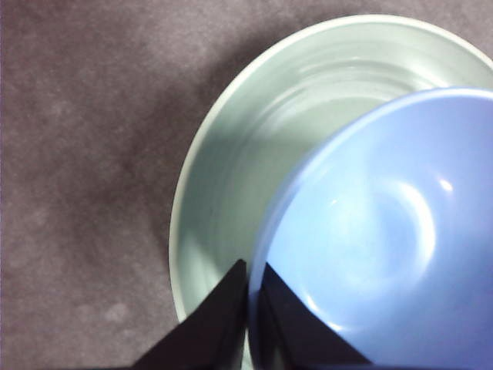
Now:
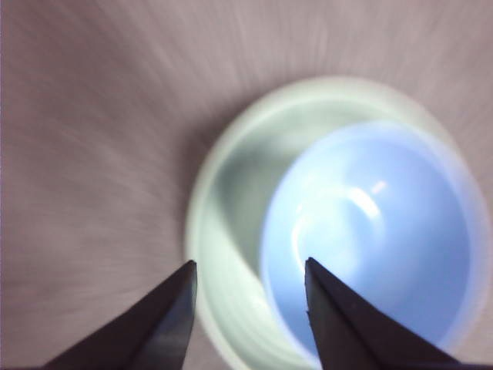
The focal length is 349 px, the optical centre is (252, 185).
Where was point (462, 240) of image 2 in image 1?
out of view
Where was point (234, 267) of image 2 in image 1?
hidden
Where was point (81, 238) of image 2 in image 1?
[18, 228]
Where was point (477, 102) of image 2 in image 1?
out of view
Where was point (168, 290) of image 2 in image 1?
on the gripper
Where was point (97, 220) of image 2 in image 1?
[41, 202]
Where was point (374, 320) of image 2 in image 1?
on the gripper
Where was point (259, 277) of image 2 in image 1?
hidden
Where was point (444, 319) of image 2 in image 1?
out of view
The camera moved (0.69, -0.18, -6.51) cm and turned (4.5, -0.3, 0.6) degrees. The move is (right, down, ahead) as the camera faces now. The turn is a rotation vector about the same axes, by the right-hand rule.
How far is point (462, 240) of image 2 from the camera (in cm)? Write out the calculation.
Match in image 1: out of view, so can't triangulate
Estimated depth: about 21.7 cm
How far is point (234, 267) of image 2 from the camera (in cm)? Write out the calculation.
Match in image 1: hidden, so can't triangulate
Estimated depth: about 21.6 cm
